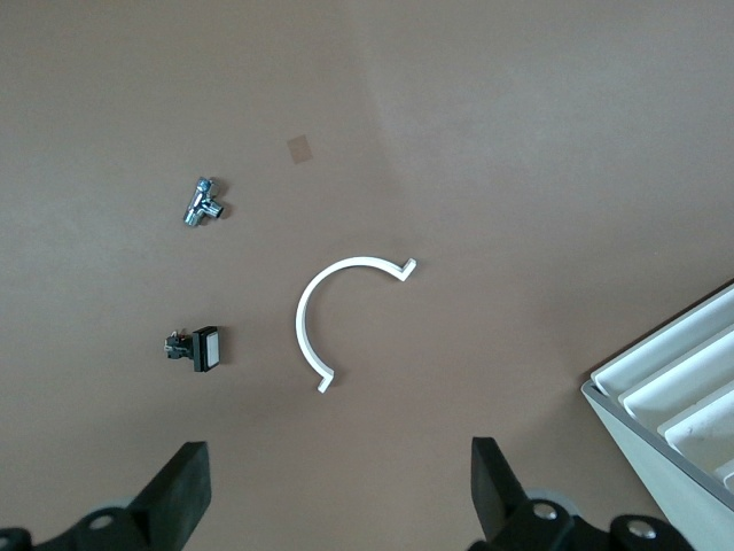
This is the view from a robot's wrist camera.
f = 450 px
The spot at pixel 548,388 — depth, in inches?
Approximately 22.5 inches.
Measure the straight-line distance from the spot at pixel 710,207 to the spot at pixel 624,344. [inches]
Somewhere around 7.8 inches.
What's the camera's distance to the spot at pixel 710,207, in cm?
54.0 centimeters.
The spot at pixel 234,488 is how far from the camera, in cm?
Its depth is about 58.9 centimeters.
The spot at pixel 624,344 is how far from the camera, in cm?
Its depth is about 56.4 centimeters.
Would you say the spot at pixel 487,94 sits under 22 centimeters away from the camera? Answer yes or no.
no
